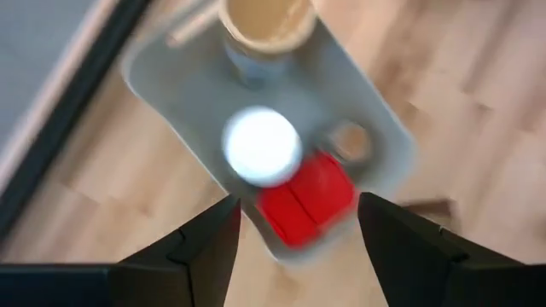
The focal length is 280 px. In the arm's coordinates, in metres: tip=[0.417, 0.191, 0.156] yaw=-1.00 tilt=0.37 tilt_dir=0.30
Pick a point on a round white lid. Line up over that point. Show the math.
Round white lid: pixel (262, 143)
Where the gripper would land: (278, 184)
Error right in the image ≈ -0.012 m
Error up in the image ≈ 0.027 m
Image right, in the arm's axes = (cos(yaw), sin(yaw)) = (cos(-1.00), sin(-1.00)) = (0.540, -0.841)
Image up, in the arm's axes = (-sin(yaw), cos(yaw)) = (0.841, 0.540)
Move = error right × image right + error up × image up = -0.012 × (0.540, -0.841) + 0.027 × (0.841, 0.540) = (0.016, 0.025) m
Goal = tip + move = (0.417, 0.191) + (0.016, 0.025) = (0.433, 0.216) m
Distance to move = √(0.016² + 0.025²) = 0.030 m
Already lined up (within 0.02 m)? 0.030 ≥ 0.02, so no
